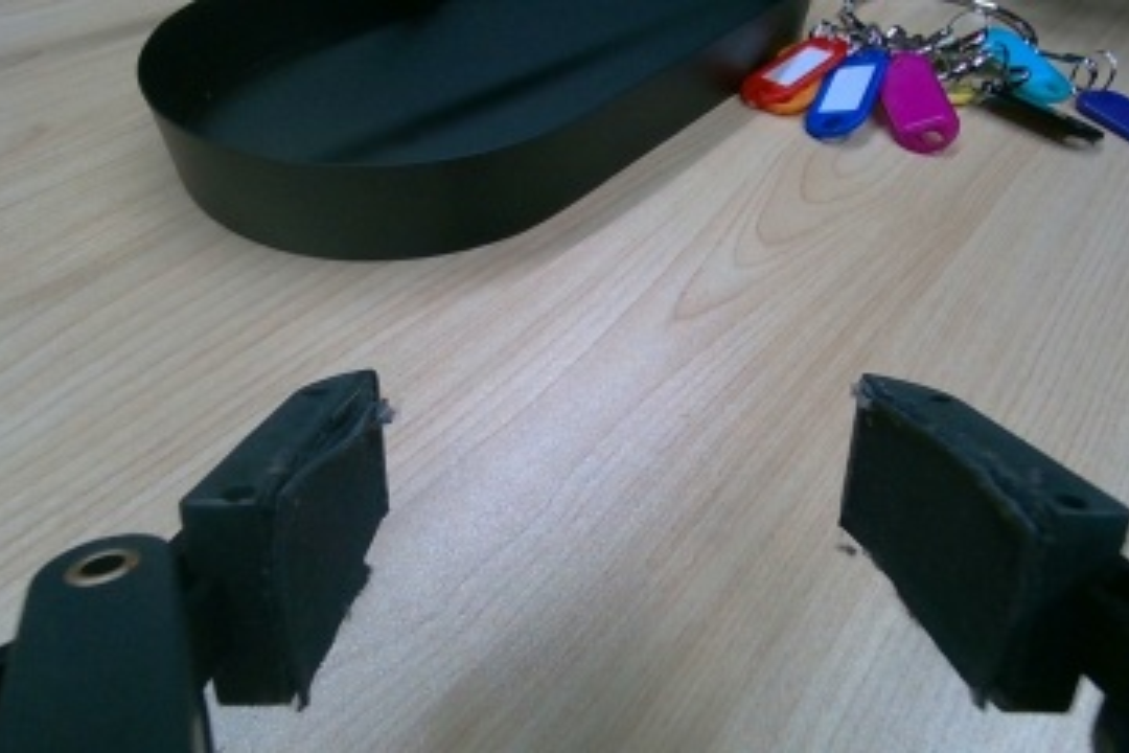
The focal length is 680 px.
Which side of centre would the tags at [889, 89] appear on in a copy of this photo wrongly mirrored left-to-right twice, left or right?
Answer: right
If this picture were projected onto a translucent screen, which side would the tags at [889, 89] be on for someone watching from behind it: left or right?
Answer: left
